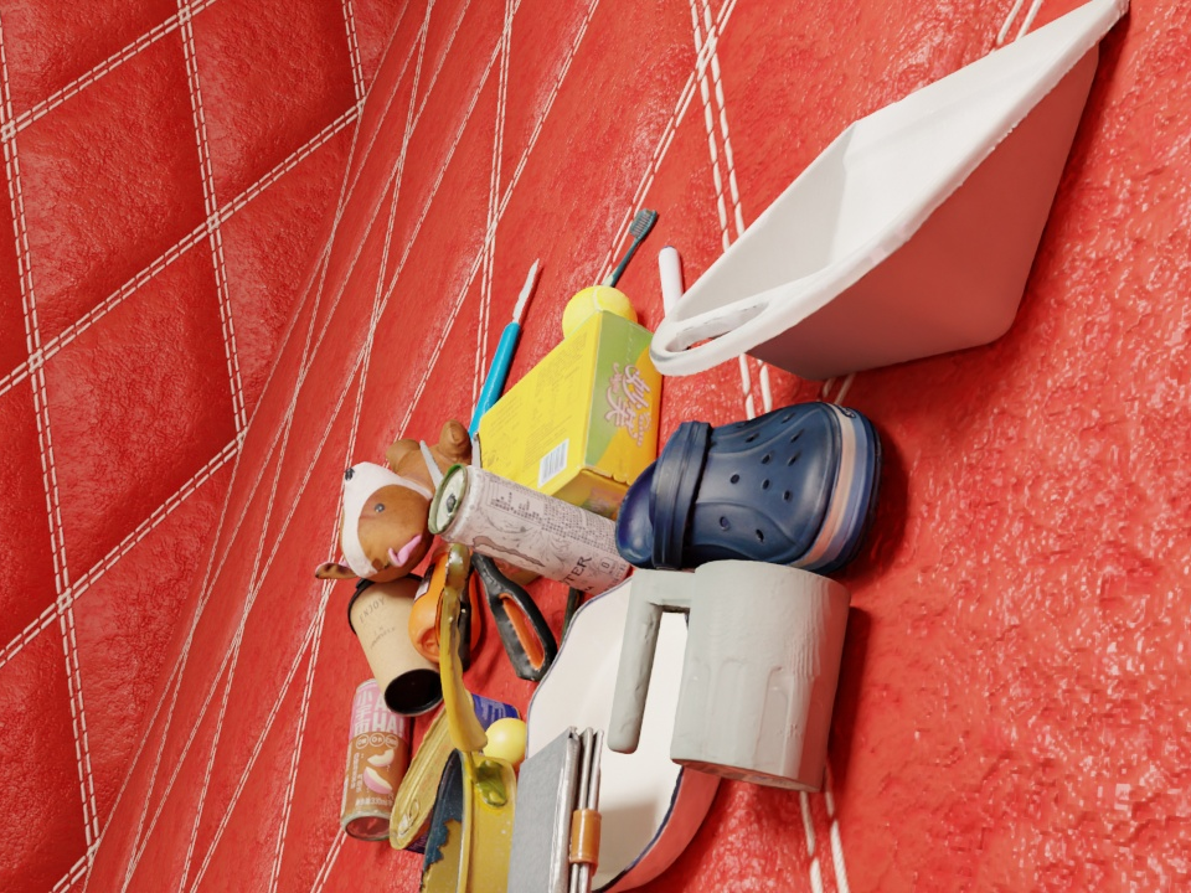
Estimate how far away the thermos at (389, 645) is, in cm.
110.7
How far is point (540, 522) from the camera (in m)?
0.809
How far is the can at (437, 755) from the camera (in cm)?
92.4
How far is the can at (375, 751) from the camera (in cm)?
108.3
